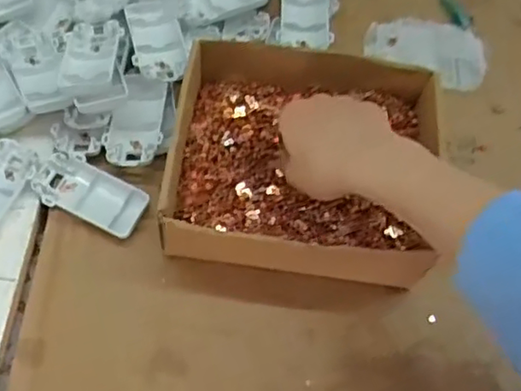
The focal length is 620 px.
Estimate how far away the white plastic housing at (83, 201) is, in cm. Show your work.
Edge pixels: (38, 170), (139, 221)
Real size: about 9.7 cm
Size in the image = sqrt((139 - 38)^2 + (221 - 170)^2) = 113 px
Depth = focal length * real size / size in the image = 620 * 9.7 / 113 = 53.2 cm
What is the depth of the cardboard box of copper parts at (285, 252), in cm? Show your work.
Edge pixels: (156, 214), (434, 254)
Real size: about 22.9 cm
Size in the image = sqrt((434 - 156)^2 + (254 - 214)^2) = 281 px
Depth = focal length * real size / size in the image = 620 * 22.9 / 281 = 50.5 cm
